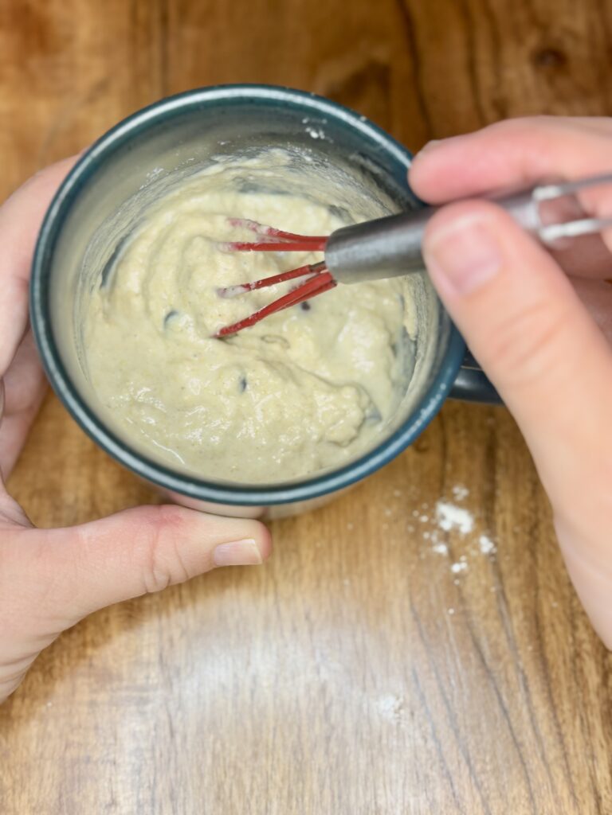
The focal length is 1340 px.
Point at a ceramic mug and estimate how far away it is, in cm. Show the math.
Location: (183, 154)
Opposite edges: (96, 143), (415, 437)
Apparent span = √((415 − 96)² + (437 − 143)²) = 434 px
Physical span ≈ 10.0 cm
Depth = focal length × physical span / apparent span = 1340 × 10.0 / 434 = 30.9 cm
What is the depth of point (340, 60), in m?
0.41
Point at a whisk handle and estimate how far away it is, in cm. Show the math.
Location: (400, 241)
Opposite edges: (325, 261), (535, 205)
Apparent span = √((535 − 325)² + (261 − 205)²) = 217 px
Physical span ≈ 4.8 cm
Depth = focal length × physical span / apparent span = 1340 × 4.8 / 217 = 29.6 cm
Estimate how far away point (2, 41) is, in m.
0.41
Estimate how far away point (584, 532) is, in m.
0.30
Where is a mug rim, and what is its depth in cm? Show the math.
Location: (98, 426)
Opposite edges: (124, 119), (307, 497)
Apparent span = √((307 − 124)² + (497 − 119)²) = 420 px
Physical span ≈ 9.2 cm
Depth = focal length × physical span / apparent span = 1340 × 9.2 / 420 = 29.4 cm
